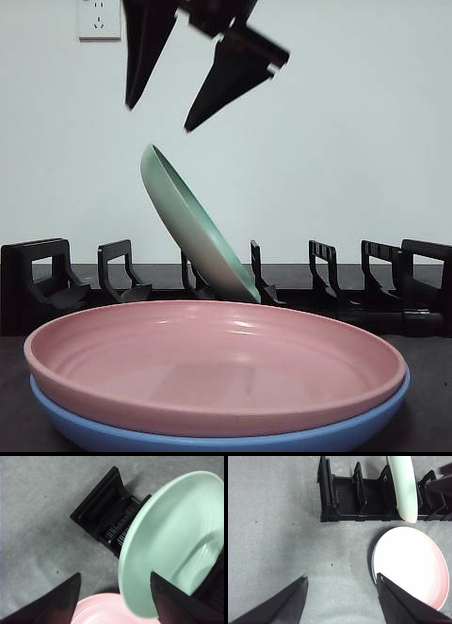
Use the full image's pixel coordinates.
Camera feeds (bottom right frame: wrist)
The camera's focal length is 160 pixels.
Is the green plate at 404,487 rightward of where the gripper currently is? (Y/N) Y
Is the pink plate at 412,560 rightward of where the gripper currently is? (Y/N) Y
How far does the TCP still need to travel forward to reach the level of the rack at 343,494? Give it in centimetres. 30.9 cm from the fingertips.
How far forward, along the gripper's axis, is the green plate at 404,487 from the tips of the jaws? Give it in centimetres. It's 18.8 cm.
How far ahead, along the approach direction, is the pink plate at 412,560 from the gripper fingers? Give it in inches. 10.0 in ahead.
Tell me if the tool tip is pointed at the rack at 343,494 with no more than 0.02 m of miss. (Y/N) N
